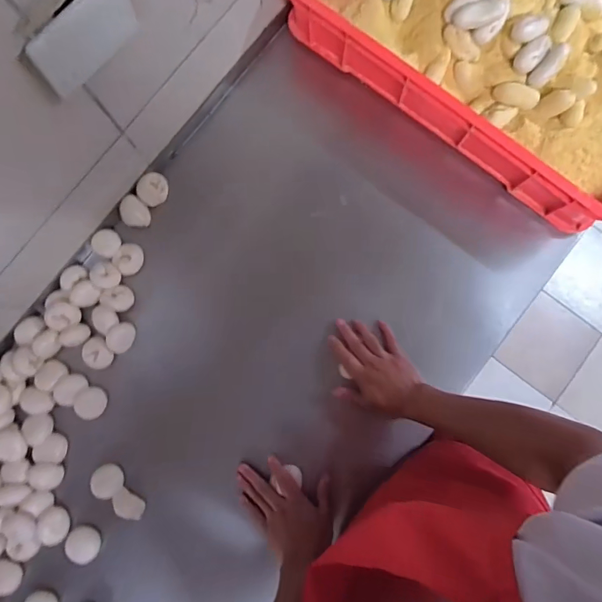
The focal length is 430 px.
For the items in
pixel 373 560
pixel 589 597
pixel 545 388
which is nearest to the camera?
pixel 589 597

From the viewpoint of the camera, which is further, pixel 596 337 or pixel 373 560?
pixel 596 337

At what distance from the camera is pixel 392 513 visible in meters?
0.323

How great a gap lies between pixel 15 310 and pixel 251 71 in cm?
54.2

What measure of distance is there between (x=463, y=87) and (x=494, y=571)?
0.652m

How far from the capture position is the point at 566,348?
1480mm

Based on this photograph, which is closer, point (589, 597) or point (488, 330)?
point (589, 597)

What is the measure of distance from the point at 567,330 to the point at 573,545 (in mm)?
1471

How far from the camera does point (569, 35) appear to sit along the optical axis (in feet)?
2.044

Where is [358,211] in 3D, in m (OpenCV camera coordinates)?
(0.091, -0.141, 0.673)

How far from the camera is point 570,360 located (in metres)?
1.479

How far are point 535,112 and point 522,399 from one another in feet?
3.494

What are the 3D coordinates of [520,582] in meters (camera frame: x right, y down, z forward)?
(0.122, 0.157, 0.239)

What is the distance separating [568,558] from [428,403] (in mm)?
367

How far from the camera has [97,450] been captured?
0.673 m

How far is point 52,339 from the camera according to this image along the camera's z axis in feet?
2.224

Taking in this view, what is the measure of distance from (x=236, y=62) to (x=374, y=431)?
0.633 metres

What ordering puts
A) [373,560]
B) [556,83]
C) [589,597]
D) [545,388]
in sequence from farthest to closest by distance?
[545,388] > [556,83] > [373,560] > [589,597]

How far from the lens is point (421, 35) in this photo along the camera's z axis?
0.650m

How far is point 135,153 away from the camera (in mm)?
632

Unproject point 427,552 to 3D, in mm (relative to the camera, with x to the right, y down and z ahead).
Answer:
(82, 162, 276)

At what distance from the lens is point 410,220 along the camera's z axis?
667mm
